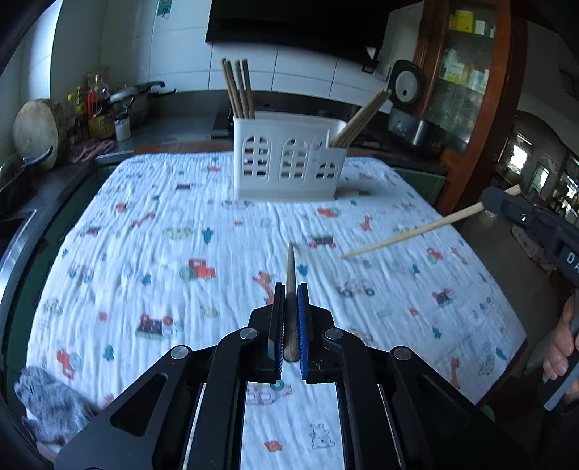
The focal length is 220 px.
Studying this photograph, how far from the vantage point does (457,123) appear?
0.874 metres

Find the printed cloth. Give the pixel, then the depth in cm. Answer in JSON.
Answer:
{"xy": [152, 224], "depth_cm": 29.9}

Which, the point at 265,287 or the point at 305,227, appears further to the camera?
the point at 305,227

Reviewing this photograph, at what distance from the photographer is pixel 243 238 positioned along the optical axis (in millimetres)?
307

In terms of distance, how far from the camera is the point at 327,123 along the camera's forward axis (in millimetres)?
366

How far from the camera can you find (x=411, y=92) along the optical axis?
96.5 centimetres

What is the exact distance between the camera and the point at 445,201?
99.4 centimetres

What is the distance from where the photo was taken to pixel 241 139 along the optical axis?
1.014 ft

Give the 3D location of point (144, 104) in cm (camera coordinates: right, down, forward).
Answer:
(-66.6, -58.5, 71.7)

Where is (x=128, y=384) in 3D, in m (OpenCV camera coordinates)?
(-0.155, 0.142, 0.130)

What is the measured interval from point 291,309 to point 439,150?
4.067ft

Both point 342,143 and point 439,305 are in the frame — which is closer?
point 439,305

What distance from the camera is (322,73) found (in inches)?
38.30

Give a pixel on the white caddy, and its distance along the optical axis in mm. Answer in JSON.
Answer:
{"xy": [290, 159], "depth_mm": 343}

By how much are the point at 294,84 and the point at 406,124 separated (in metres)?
0.615

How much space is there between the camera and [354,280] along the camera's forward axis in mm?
277

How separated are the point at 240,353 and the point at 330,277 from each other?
219mm

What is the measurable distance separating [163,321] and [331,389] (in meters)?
0.182

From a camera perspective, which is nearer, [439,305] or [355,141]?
[439,305]
